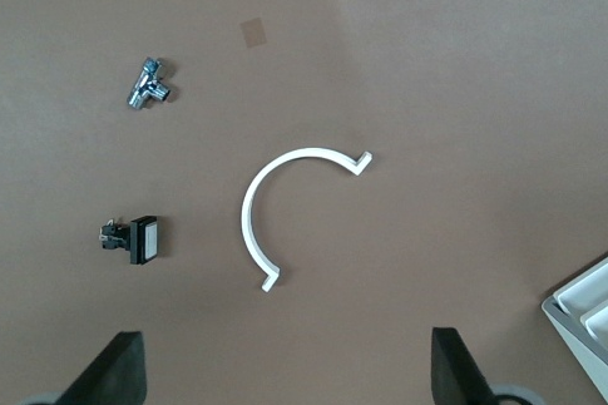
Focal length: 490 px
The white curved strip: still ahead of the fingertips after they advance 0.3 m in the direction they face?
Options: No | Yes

Yes

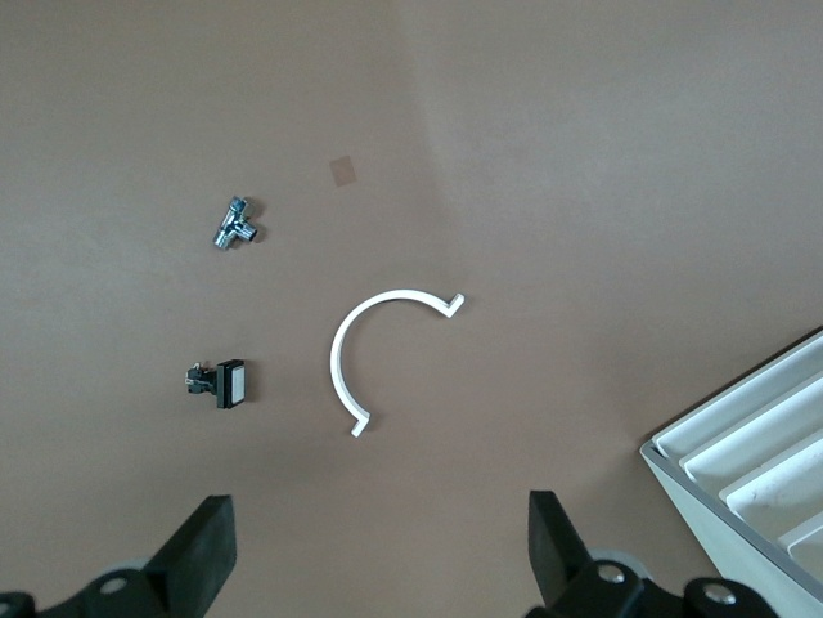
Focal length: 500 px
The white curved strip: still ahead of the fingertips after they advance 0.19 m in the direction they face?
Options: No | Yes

Yes

